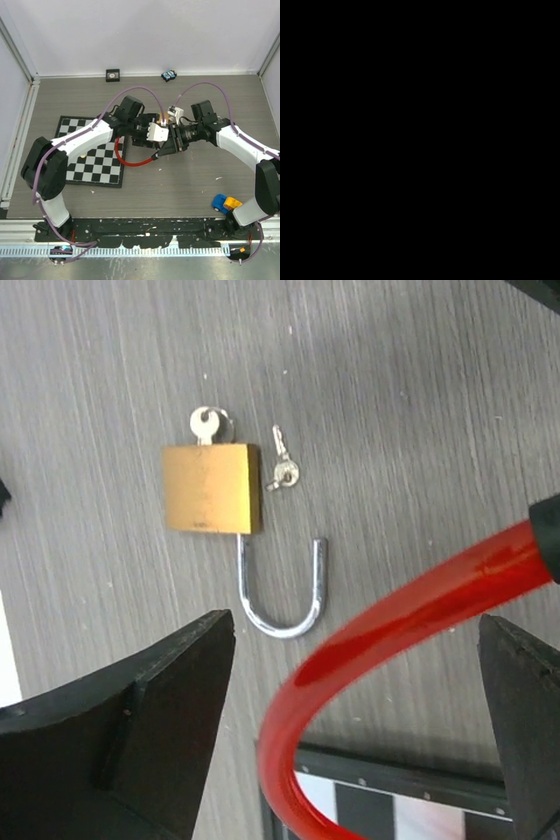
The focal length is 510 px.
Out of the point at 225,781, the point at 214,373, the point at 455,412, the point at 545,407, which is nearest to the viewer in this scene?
the point at 545,407

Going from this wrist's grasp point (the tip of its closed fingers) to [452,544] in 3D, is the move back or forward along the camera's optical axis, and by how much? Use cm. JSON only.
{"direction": "forward", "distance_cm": 8.6}

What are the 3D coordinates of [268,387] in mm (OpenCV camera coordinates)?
(-6, -96, 286)

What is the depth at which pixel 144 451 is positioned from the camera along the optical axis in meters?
0.35

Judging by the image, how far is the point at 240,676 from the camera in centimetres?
32.6

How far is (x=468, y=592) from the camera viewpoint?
95mm

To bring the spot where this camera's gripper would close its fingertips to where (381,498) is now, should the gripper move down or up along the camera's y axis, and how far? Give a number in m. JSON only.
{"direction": "up", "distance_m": 0.050}

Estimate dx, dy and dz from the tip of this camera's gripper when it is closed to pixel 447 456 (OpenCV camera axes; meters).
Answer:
(0.057, -0.068, 0.082)

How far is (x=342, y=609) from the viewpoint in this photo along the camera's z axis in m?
0.28

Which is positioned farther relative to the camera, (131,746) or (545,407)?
(545,407)

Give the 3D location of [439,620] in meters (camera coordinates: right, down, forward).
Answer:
(0.033, 0.012, 0.100)

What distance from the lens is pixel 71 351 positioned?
38.0 cm

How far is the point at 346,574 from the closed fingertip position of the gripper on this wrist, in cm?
12.4

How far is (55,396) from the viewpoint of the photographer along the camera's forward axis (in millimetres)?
396

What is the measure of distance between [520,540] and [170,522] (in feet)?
0.85

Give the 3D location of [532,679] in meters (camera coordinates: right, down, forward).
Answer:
(0.052, 0.025, 0.096)

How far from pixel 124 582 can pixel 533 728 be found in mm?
325

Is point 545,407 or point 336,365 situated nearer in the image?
point 545,407

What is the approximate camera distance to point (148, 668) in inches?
4.09

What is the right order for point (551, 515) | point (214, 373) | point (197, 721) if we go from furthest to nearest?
point (214, 373)
point (197, 721)
point (551, 515)

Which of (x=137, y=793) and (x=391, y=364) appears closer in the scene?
(x=137, y=793)

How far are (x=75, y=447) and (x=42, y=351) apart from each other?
0.247 feet

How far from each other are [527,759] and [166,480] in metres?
0.27

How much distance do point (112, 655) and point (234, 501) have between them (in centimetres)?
17.7

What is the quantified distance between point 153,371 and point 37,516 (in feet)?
0.55

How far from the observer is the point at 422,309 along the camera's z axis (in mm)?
229

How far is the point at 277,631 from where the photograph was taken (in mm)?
295
